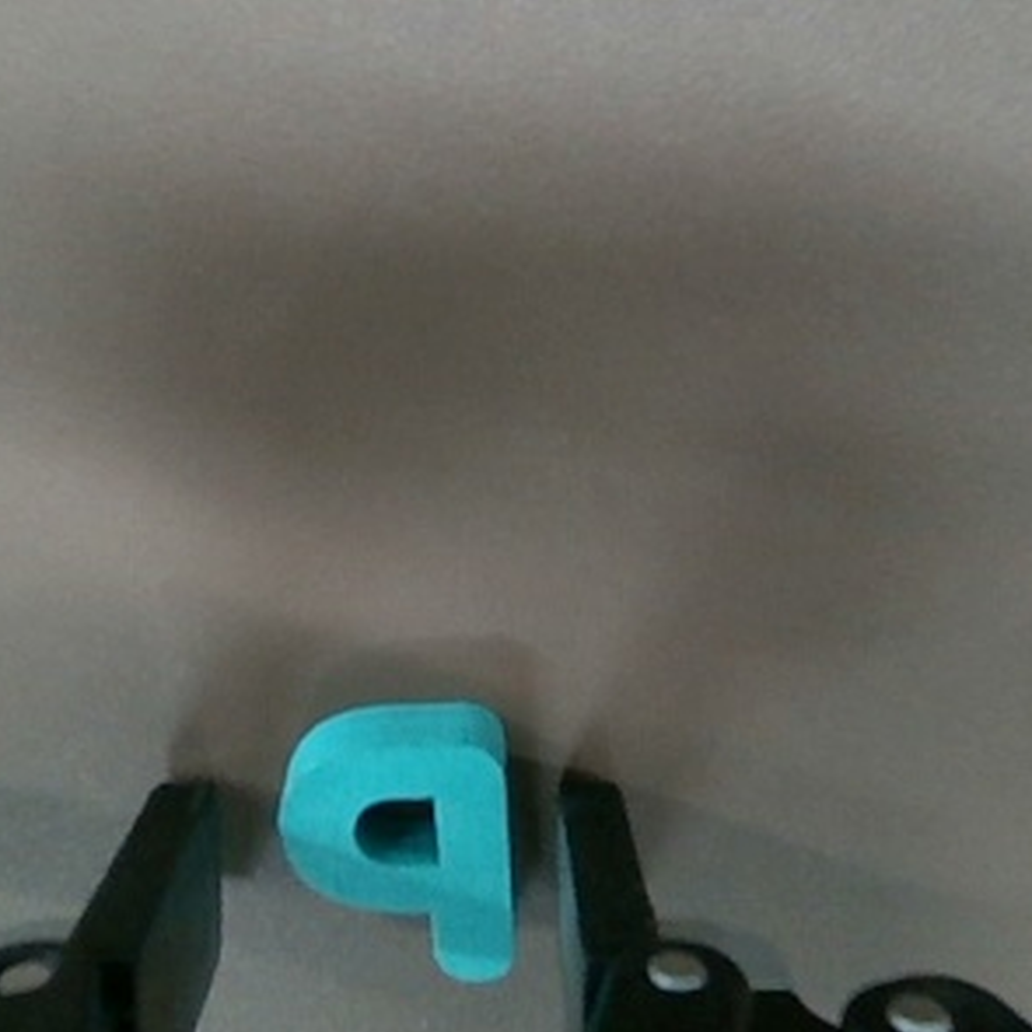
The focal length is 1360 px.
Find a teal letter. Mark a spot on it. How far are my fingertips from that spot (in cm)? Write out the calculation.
Where the fingertips would meet: at (380, 860), depth ~ 16.4 cm
Teal letter: at (397, 788), depth ~ 14.7 cm
Ahead = object depth - fingertip depth = 14.7 - 16.4 = -1.7 cm
Right of the fingertips ~ 0.3 cm
Down from the fingertips ~ -1.4 cm
Total distance = sqrt(ahead**2 + right**2 + down**2) = sqrt((-1.7)**2 + 0.3**2 + (-1.4)**2) = 2.2 cm
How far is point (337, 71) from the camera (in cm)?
13.3
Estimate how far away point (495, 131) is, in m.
0.134
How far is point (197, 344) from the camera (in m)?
0.142
